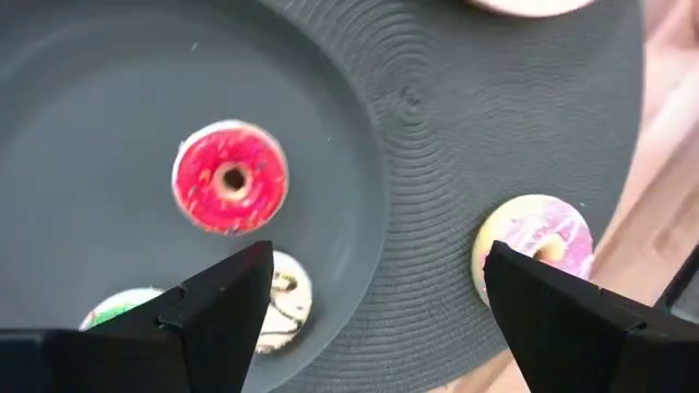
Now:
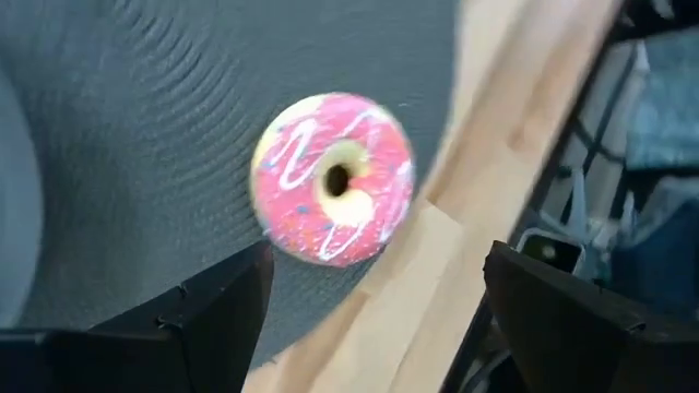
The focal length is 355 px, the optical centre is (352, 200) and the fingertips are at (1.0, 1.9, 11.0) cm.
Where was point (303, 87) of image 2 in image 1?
[515, 189]
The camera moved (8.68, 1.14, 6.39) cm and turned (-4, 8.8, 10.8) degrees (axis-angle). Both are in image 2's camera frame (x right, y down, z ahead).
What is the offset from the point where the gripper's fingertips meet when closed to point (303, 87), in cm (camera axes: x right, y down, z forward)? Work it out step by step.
Match in image 1: (515, 189)
Lens distortion: small
Corrected for the turn = (515, 189) rotated by (4, -8.8, -10.8) degrees = (447, 141)
Disparity in x = 447 - 303 = 144 px
Pixels from centre = 447 - 352 = 95 px
Depth = (focal length · move right - pixels from centre · move ahead) / disparity = (355 · 8.68 - 95 · 6.39) / 144 = (3081.4 - 607.05) / 144 = 2474.35 / 144 = 17.2 cm
Right of the camera = (x - centre x) · depth / focal length = (303 - 352) · 17.2 / 355 = -2.4 cm
Down from the camera = (y - centre y) · depth / focal length = (87 - 200) · 17.2 / 355 = -5.5 cm
Offset = (right, down, depth) - fingertips = (-2.4, -5.5, 17.2) - (1.0, 1.9, 11.0) = (-3.4, -7.4, 6.2) cm
If I closed now, would that point be between the fingertips? no
